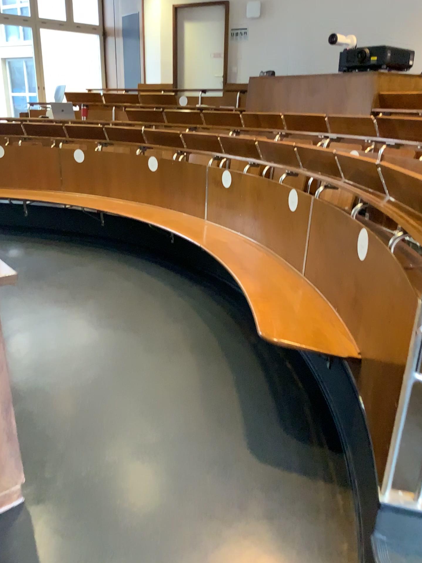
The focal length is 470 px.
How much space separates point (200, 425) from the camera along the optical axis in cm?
237

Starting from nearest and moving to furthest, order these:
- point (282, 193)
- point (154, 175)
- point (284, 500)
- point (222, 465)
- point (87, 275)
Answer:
point (284, 500)
point (222, 465)
point (282, 193)
point (87, 275)
point (154, 175)

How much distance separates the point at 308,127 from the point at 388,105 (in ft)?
2.47

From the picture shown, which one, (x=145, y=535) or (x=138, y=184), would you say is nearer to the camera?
(x=145, y=535)

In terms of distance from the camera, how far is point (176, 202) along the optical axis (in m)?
4.53

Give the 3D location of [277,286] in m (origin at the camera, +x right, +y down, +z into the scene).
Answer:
(0.41, 0.03, 2.90)

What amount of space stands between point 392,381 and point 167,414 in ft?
4.23

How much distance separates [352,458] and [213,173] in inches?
109

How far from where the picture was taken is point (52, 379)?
273 cm

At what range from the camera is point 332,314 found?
2.46m

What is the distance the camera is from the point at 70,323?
11.3 ft

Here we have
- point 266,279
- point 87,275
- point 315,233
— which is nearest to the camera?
point 315,233

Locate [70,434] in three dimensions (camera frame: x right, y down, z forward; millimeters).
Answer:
(-680, 736, 2273)

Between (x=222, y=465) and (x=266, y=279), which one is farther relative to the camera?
(x=266, y=279)

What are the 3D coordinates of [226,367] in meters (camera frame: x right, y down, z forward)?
(0.10, 0.53, 2.90)

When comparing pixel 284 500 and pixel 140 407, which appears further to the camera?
pixel 140 407

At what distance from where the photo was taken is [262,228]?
3.51m

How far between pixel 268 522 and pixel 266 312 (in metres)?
1.03

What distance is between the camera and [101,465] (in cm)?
208

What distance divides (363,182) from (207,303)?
177 cm

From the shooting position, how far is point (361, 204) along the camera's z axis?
7.35 feet

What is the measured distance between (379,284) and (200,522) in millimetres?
1144

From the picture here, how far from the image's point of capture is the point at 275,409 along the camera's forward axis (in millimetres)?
2503
